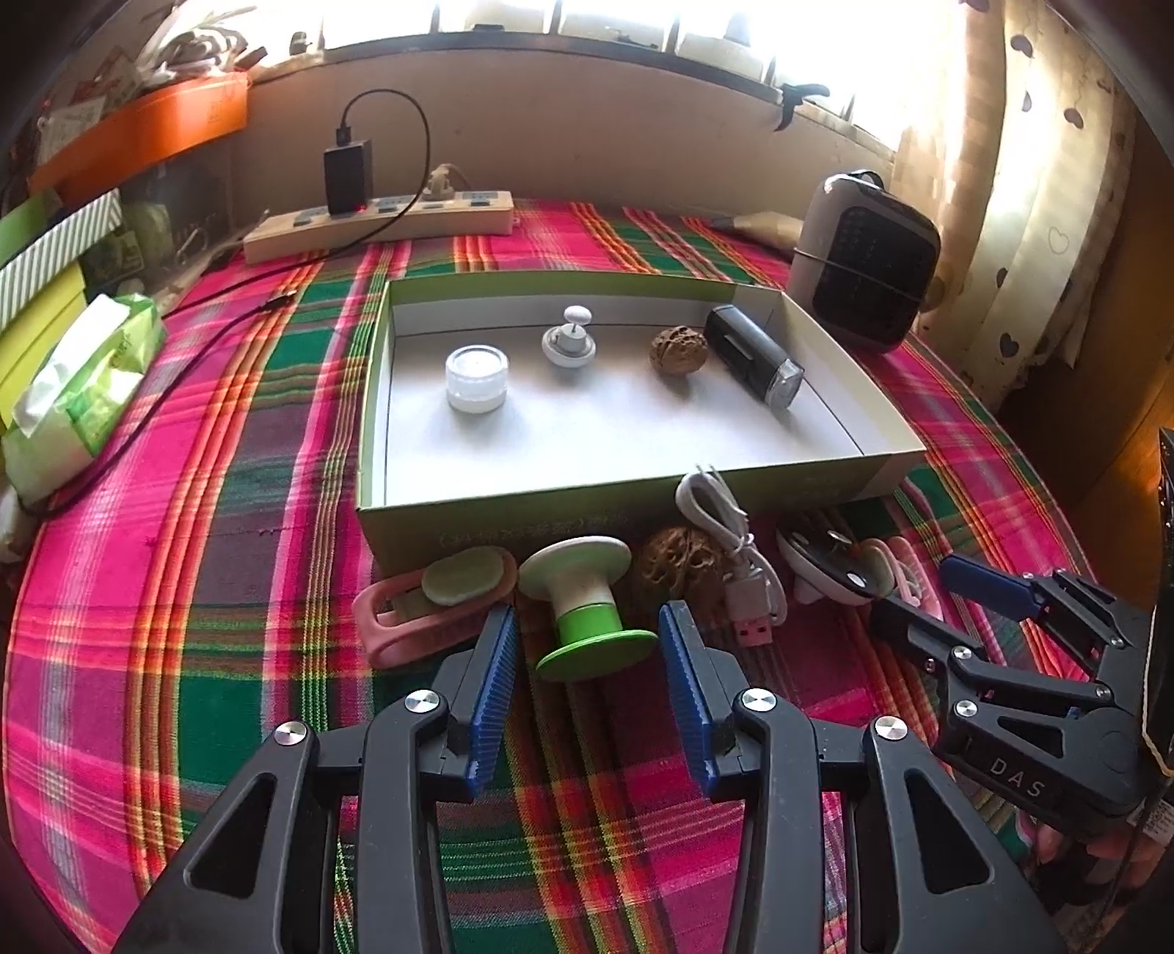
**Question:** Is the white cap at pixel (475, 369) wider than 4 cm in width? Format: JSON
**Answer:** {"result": false}

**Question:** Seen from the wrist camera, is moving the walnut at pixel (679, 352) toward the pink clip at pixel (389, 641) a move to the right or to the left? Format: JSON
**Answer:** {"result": "left"}

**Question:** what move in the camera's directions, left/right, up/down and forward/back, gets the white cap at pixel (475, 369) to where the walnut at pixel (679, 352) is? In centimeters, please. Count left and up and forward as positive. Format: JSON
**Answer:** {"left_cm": -9.0, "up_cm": 1.7, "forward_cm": 3.0}

